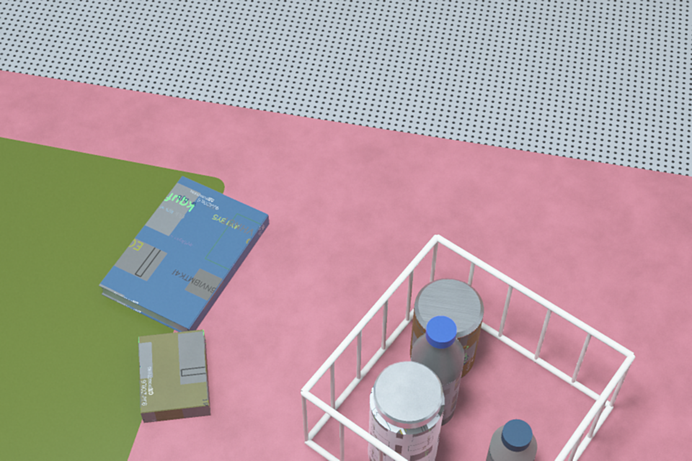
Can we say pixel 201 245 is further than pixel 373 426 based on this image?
Yes

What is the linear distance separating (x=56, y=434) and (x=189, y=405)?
149 millimetres

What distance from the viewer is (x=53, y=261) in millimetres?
1393

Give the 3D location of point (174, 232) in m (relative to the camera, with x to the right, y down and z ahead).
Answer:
(-0.205, 0.002, 1.392)

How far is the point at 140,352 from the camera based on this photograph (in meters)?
1.294

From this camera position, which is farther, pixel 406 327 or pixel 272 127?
pixel 272 127

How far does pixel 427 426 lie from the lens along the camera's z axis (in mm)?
1128

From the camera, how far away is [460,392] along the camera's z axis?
1.296 meters

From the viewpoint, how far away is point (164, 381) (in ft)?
4.179

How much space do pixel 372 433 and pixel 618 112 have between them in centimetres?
159.3

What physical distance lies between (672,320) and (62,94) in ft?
2.719

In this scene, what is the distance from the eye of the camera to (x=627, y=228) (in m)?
1.421

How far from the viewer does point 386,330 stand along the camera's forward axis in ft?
4.396

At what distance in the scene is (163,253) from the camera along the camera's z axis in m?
1.375

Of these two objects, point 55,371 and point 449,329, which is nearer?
point 449,329

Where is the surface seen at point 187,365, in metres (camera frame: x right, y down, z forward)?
(-0.175, 0.149, 1.285)

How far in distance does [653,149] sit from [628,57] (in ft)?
0.880
